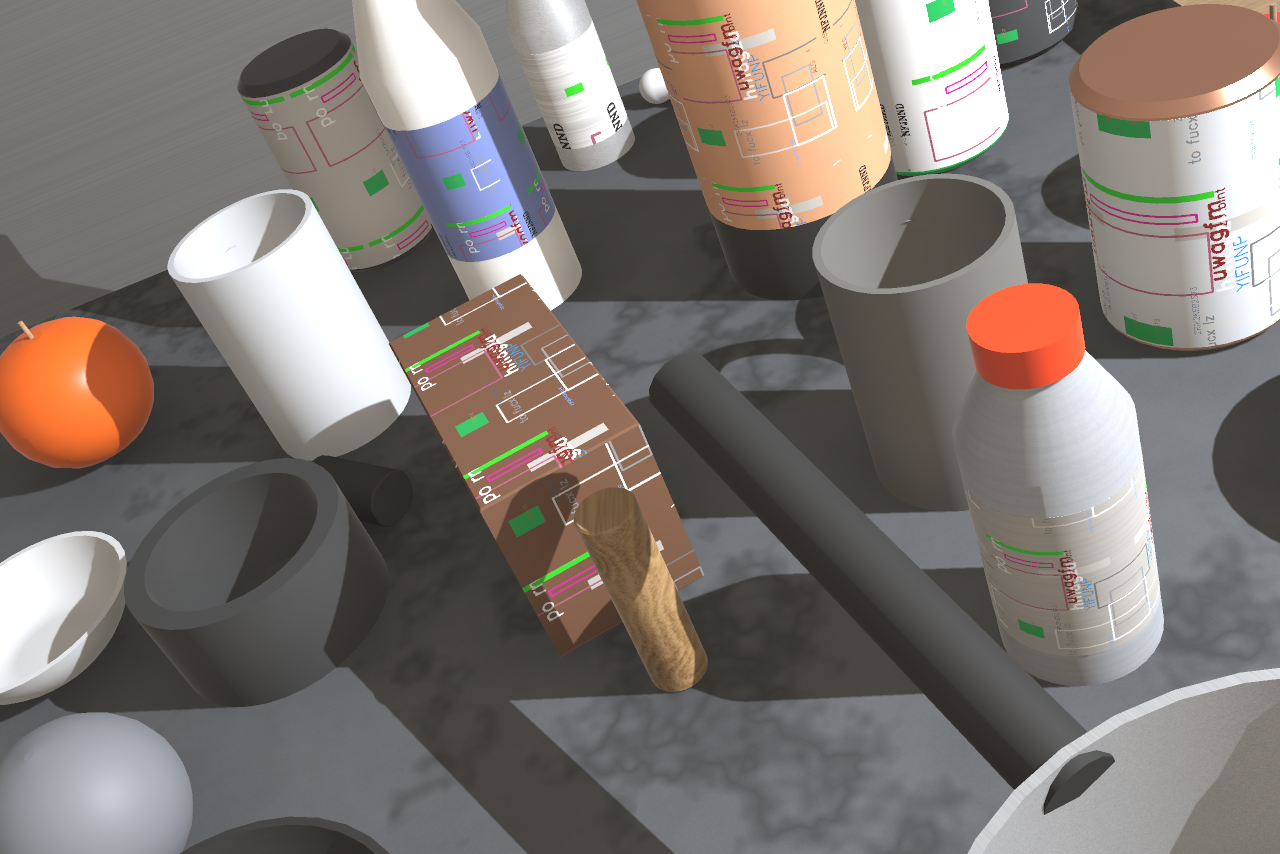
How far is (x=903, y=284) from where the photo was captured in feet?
1.725

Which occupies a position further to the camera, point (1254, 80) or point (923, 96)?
point (923, 96)

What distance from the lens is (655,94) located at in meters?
0.827

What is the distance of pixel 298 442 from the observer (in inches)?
26.22

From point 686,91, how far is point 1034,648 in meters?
0.282

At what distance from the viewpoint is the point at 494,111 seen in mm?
647

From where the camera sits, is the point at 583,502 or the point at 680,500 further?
the point at 680,500

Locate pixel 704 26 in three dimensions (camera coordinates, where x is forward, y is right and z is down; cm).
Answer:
(56.0, 2.6, -16.1)

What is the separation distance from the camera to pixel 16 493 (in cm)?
73.9

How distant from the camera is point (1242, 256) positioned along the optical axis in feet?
1.646

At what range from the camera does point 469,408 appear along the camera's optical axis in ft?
1.708

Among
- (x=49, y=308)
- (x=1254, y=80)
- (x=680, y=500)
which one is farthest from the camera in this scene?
(x=49, y=308)

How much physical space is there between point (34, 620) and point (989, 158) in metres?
0.500

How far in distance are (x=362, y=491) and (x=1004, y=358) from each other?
0.321m

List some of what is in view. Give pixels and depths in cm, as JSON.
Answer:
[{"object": "mug", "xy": [915, 324], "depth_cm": 45.8}, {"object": "charger", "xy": [371, 489], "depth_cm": 60.2}]

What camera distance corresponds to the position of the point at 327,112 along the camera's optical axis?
73.4cm

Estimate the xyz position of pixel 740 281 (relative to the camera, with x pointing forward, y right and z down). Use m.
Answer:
(0.661, 0.048, -0.069)

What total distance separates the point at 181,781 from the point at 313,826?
6.7 centimetres
